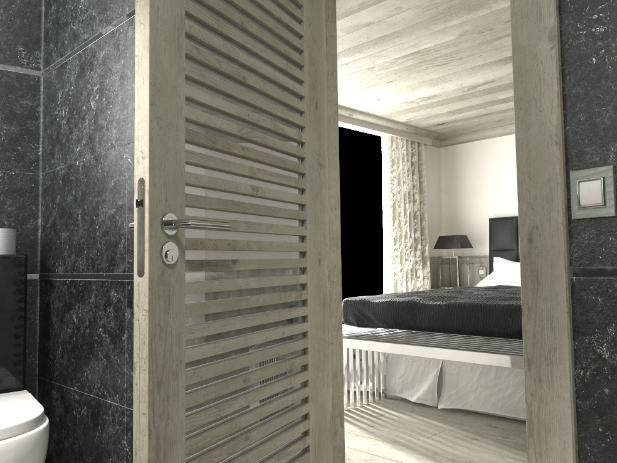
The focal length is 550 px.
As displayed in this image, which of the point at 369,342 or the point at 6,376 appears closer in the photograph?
the point at 6,376

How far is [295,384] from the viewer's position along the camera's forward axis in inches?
86.2

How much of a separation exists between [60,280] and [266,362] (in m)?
1.47

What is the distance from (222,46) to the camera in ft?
6.16

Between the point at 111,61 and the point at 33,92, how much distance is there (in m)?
0.90

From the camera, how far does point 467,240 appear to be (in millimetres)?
6899

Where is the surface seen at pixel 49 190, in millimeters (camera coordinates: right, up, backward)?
(-1359, 220, -3171)

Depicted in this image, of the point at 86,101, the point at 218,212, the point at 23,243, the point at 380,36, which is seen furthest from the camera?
the point at 380,36

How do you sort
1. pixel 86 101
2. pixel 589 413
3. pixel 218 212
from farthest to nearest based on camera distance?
pixel 86 101, pixel 218 212, pixel 589 413

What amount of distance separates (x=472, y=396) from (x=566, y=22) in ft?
9.78

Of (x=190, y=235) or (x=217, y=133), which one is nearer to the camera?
(x=190, y=235)

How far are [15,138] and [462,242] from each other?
5053 millimetres

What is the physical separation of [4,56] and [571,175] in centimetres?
306

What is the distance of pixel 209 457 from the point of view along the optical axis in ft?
5.71

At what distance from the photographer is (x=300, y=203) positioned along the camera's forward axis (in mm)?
2290

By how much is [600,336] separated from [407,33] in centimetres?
321

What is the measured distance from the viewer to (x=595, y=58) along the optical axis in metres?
1.33

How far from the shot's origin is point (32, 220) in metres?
3.25

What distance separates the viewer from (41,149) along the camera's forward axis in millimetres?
3286

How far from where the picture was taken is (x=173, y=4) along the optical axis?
5.52ft

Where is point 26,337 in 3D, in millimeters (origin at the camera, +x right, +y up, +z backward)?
(-1486, -564, -3208)

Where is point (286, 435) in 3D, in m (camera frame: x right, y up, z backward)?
(-0.08, -0.77, -2.12)

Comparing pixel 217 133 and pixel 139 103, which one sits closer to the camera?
pixel 139 103
